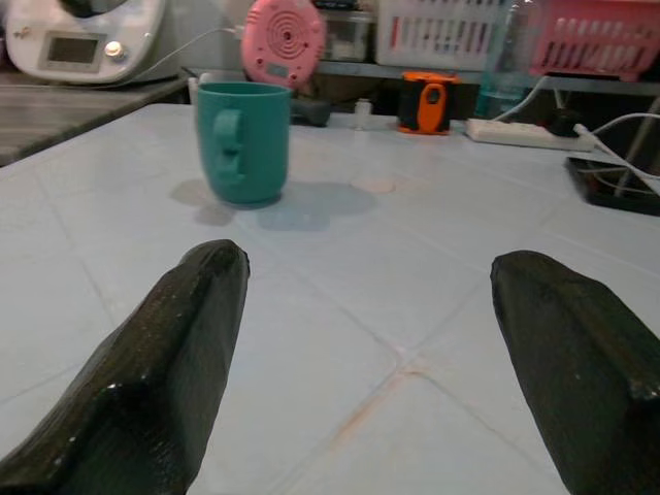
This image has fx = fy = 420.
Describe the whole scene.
Two dark gripper fingers reach in over a white tiled surface, with a teal mug standing on it toward the left. Behind it are a round pink device, an orange and black object, a white power strip with cables, and a dark phone-like object on the right. White and pink plastic baskets sit on a shelf at the back.

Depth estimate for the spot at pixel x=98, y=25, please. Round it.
82 centimeters

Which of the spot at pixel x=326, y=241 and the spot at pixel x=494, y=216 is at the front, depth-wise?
The spot at pixel x=326, y=241

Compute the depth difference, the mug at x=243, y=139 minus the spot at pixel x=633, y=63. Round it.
-39 centimeters

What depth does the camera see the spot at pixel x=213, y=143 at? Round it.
33 centimeters

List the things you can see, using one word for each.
Mug, baskets, cables, bottle, tiles, shelf, gripper

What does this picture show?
It shows a gripper's view of a white tiled surface with a teal mug on it and assorted household items in the background.

